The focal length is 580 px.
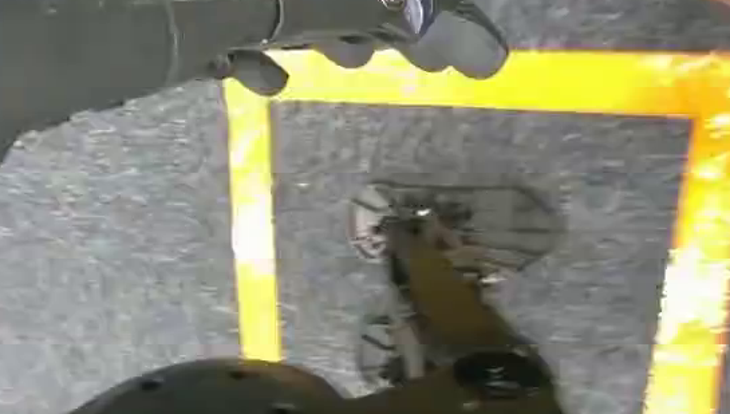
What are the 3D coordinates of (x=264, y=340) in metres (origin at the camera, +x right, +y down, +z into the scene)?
(-0.160, 0.214, 0.913)

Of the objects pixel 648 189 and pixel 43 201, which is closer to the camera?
pixel 648 189

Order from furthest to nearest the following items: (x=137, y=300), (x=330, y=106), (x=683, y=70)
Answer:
(x=137, y=300)
(x=330, y=106)
(x=683, y=70)

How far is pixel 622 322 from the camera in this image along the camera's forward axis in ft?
2.226

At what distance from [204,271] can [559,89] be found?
23.27 inches

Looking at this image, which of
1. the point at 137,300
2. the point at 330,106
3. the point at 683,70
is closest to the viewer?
the point at 683,70

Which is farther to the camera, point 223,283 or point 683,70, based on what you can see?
point 223,283

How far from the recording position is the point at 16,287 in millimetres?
1037

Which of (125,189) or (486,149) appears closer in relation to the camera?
(486,149)

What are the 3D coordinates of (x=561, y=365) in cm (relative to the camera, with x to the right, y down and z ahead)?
(25.1, 20.2, 72.5)

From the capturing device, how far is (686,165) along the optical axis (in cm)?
59.9

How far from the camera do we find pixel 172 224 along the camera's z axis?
2.960ft

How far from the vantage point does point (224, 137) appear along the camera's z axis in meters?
0.820

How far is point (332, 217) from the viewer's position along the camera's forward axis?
790 millimetres

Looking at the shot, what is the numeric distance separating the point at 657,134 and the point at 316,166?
1.345 ft

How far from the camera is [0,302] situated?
1.056 m

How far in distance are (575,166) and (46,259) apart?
0.882 m

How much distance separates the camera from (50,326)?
103.6 cm

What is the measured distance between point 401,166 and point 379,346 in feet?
0.909

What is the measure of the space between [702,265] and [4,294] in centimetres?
112.8

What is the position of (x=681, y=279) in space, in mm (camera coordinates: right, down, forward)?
(354, 81, 637)

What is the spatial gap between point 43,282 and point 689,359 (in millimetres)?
1016

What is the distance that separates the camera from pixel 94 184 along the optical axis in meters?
0.934
